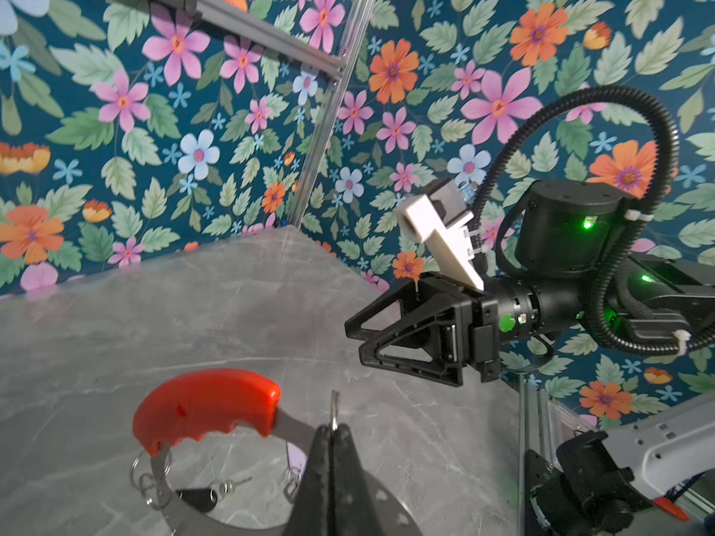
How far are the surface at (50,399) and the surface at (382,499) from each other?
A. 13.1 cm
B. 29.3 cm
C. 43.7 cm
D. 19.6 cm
C. 43.7 cm
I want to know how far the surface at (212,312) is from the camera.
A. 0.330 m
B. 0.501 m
B. 0.501 m
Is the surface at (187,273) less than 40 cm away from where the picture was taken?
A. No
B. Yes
A. No
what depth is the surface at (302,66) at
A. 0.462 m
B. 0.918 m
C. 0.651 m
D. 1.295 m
C. 0.651 m
